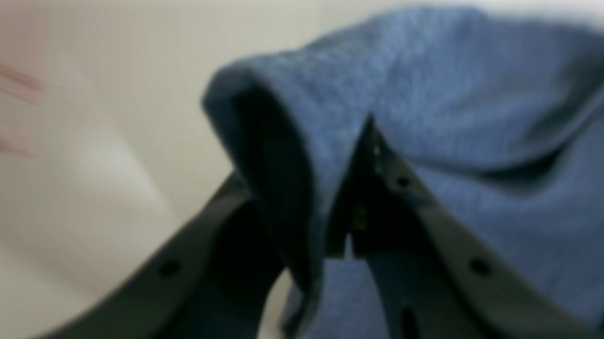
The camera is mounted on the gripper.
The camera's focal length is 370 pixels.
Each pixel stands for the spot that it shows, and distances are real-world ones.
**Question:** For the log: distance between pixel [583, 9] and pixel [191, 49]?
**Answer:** Straight line: 315 mm.

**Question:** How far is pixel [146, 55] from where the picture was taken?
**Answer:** Looks like 245 mm.

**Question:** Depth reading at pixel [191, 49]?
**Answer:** Depth: 248 mm.

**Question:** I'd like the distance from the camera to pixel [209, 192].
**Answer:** 241 mm.

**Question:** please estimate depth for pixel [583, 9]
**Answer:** 283 mm from the camera.

